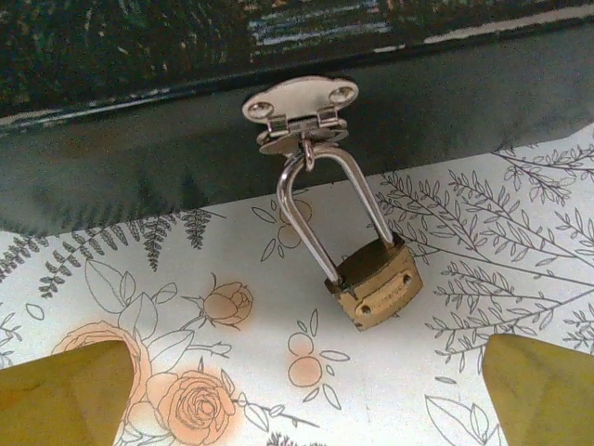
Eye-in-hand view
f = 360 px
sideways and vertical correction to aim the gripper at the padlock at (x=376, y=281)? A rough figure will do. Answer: Roughly 2 cm to the right and 0 cm up.
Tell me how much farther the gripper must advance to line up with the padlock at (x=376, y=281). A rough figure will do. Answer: Roughly 3 cm.
